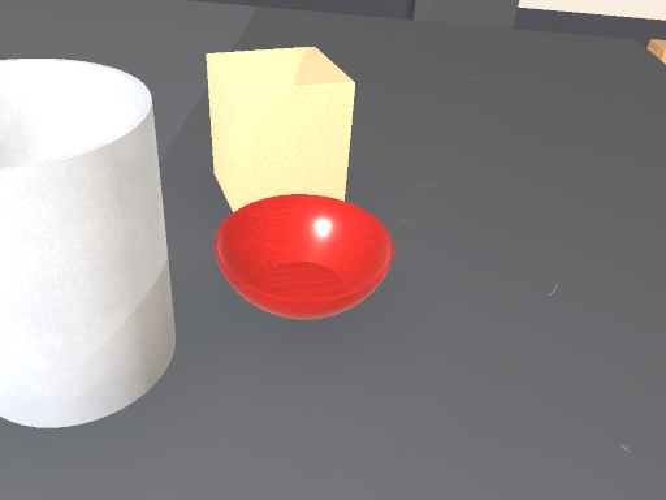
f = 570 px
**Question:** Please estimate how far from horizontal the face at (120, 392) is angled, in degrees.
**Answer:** 88°

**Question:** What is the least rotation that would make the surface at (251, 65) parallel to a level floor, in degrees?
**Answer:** 0°

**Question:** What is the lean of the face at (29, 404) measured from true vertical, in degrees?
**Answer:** 2°

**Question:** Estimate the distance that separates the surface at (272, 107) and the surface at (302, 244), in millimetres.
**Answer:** 75 mm

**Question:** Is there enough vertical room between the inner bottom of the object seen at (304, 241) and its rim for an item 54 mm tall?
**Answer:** Nope

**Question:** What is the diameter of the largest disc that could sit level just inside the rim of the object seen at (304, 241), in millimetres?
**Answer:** 82 mm

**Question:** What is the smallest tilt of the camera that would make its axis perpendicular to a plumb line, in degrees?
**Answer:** 37°

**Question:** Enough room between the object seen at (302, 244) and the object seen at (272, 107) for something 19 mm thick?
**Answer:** Yep

